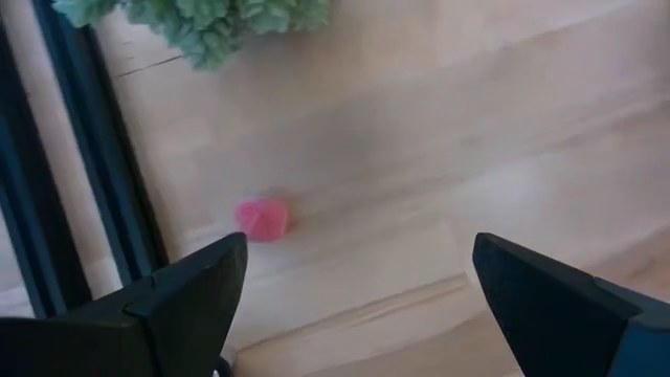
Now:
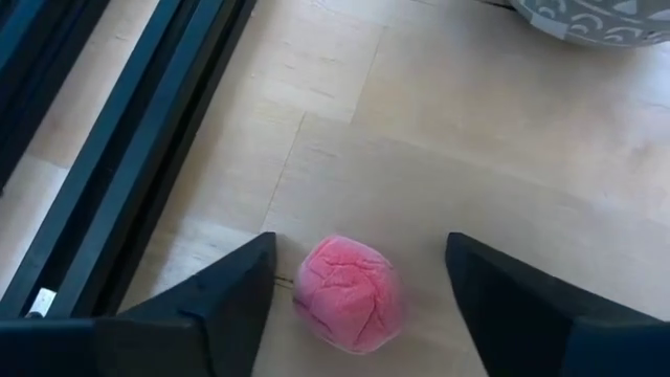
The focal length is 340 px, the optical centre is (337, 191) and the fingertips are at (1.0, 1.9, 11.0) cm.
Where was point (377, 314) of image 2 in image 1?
[268, 220]
